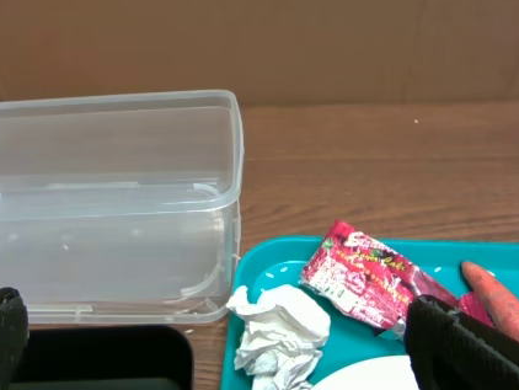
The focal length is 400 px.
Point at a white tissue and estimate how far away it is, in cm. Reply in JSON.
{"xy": [288, 322], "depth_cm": 24.5}
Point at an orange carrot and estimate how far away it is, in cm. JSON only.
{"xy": [518, 324], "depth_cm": 24.4}
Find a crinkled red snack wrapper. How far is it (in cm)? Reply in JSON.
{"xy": [357, 272], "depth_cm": 29.1}
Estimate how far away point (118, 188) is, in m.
0.436
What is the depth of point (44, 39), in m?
0.619
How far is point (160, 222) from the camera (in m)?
0.246
